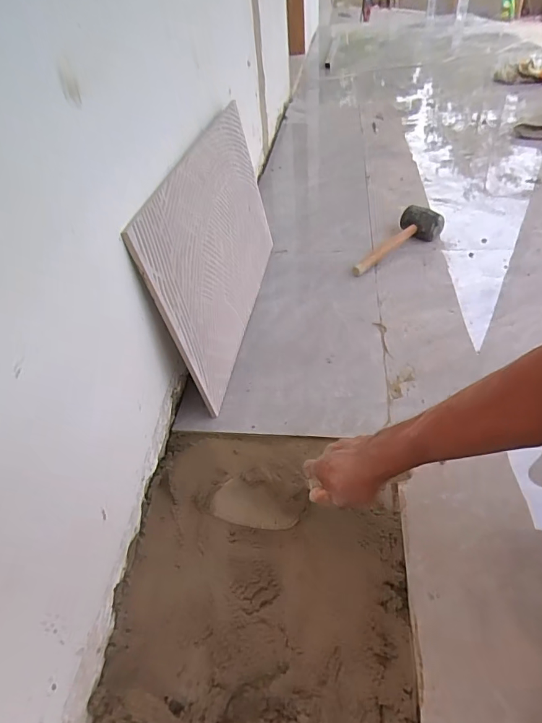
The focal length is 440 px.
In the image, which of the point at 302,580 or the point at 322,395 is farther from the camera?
the point at 322,395

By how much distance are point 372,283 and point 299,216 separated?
457 millimetres

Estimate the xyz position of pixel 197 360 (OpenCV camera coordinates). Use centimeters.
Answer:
(-11.6, -0.1, 69.8)

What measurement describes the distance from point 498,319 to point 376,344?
0.26 meters

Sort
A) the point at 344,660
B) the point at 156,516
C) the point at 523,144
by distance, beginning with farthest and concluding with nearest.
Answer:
the point at 523,144 > the point at 156,516 > the point at 344,660

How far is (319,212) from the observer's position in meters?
1.41

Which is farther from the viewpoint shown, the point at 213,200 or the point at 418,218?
the point at 418,218

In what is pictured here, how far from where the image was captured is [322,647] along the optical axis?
508 millimetres

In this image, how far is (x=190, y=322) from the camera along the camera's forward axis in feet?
2.23

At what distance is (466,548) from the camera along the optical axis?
56.8 cm

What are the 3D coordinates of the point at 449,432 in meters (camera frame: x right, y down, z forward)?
(0.173, 0.069, 0.431)

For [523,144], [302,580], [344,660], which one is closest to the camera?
[344,660]

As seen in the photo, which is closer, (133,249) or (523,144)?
(133,249)

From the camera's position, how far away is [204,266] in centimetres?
75.9

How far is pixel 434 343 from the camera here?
34.33 inches

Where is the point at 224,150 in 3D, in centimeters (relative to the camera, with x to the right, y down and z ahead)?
(-9.3, -42.6, 89.4)

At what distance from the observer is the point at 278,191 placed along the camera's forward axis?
4.963 feet

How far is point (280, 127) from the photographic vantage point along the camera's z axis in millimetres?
2076

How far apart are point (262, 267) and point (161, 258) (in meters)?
0.50

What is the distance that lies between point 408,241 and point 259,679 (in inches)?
39.62

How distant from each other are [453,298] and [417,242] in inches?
9.22

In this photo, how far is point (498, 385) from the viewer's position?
411 mm

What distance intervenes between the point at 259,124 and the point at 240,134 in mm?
635
